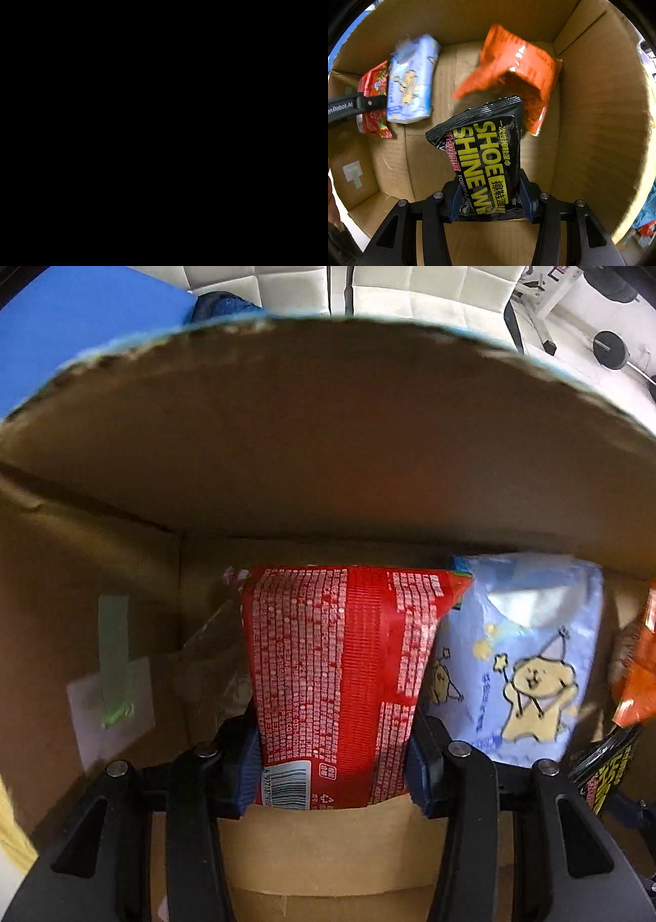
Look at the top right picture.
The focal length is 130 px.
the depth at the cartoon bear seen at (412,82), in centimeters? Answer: About 9.6 cm.
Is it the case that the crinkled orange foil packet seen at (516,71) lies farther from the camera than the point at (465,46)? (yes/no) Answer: No.
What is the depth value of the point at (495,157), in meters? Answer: About 0.103 m.
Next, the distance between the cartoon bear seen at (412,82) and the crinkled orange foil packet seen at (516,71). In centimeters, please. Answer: About 9.7 cm.
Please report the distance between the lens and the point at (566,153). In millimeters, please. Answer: About 111 mm.
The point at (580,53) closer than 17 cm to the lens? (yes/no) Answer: Yes.
